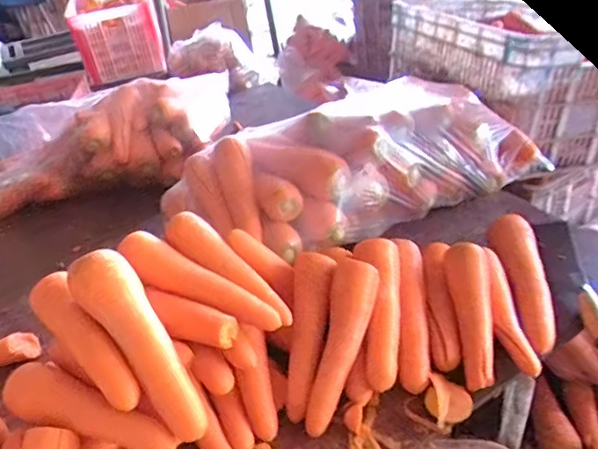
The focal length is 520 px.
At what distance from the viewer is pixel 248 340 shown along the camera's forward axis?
61.2 centimetres

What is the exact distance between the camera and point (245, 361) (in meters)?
0.585

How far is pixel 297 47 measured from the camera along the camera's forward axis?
1993 mm

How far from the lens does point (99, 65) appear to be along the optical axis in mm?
2007

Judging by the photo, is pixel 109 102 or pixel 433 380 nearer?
pixel 433 380

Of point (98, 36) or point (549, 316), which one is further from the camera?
point (98, 36)

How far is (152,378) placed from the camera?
0.534 meters

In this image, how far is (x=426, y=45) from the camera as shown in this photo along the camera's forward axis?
3.841 ft

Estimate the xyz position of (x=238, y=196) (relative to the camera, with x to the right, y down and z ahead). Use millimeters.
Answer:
(-86, -39, 741)

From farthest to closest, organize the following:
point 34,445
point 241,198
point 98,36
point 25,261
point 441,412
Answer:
point 98,36 → point 25,261 → point 241,198 → point 441,412 → point 34,445

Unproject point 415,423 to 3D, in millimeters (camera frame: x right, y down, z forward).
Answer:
(133, 227, 593)

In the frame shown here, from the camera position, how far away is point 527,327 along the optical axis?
663mm

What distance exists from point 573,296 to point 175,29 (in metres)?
2.278

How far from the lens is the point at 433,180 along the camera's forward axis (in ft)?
2.640

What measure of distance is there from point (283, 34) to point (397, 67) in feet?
3.644

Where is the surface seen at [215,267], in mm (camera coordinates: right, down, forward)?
(-104, 54, 654)

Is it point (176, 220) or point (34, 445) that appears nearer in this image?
point (34, 445)

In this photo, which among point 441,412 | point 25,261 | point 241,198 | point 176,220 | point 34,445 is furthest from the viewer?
point 25,261

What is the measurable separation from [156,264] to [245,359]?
157mm

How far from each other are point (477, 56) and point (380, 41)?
793 mm

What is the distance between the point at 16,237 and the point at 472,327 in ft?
2.755

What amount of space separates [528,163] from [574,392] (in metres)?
0.404

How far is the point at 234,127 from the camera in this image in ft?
4.252
